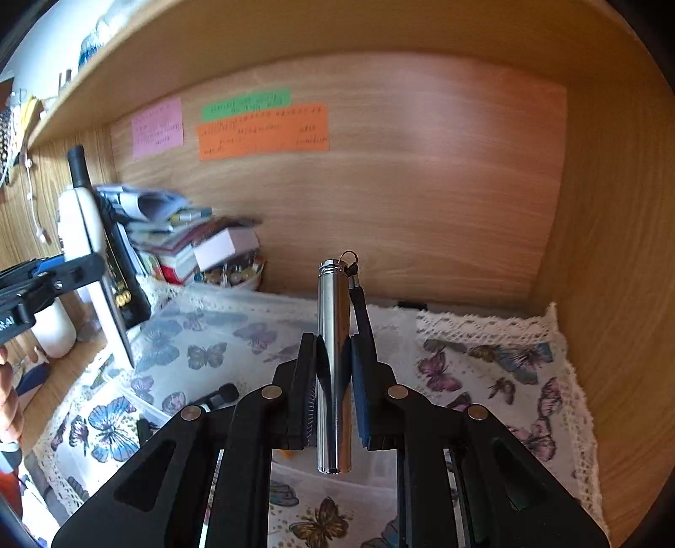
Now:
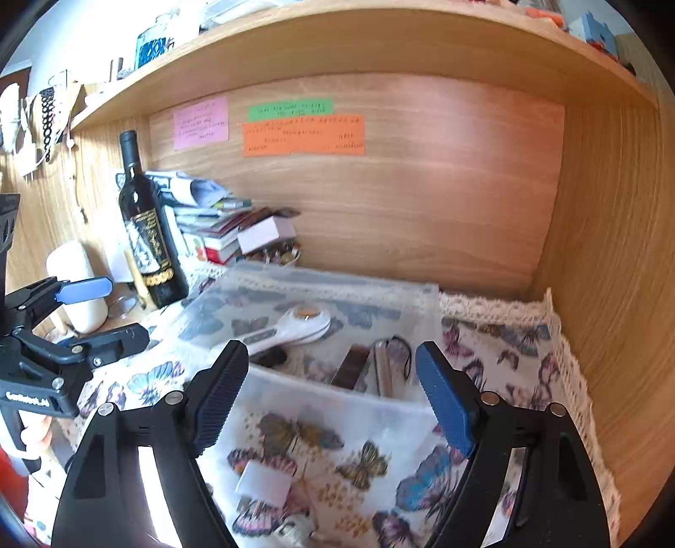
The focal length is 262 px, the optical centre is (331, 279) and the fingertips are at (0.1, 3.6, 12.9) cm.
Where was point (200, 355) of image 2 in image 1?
[153, 390]
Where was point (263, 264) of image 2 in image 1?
[216, 285]
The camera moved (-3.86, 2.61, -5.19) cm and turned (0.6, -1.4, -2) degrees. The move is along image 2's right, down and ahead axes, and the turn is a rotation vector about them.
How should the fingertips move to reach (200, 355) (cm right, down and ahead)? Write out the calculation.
Same point in image 1: (153, 390)
Lens distortion: too large to triangulate
Estimated depth ≈ 28.1 cm
Right of the camera ≈ -16.1 cm
Down from the camera ≈ 9.4 cm
Offset = (right, down, depth) - fingertips = (-16.1, 9.4, 28.1) - (0.1, 3.6, 12.9) = (-16.2, 5.8, 15.2) cm
Between the fingers? no
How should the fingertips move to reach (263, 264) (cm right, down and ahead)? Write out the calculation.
Same point in image 1: (216, 285)
Lens distortion: too large to triangulate
Estimated depth ≈ 33.6 cm
Right of the camera ≈ -9.0 cm
Down from the camera ≈ -2.0 cm
Offset = (right, down, depth) - fingertips = (-9.0, -2.0, 33.6) - (0.1, 3.6, 12.9) = (-9.1, -5.6, 20.7) cm
Between the fingers? no
